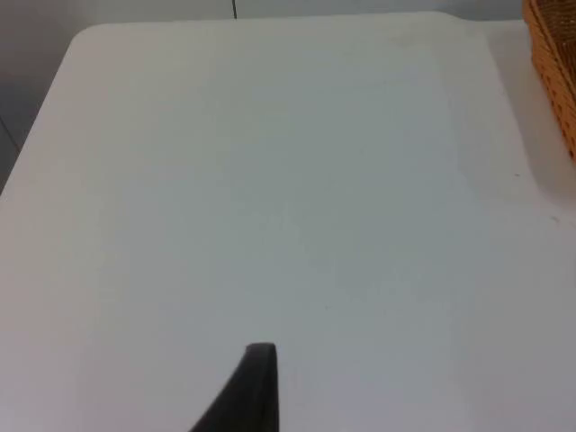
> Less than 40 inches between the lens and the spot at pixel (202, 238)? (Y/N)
Y.
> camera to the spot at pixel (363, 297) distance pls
Estimated at 18.3 inches.
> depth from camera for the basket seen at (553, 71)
I'd estimate 22.7 inches.
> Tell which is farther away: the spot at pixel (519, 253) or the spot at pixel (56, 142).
The spot at pixel (56, 142) sits farther back.
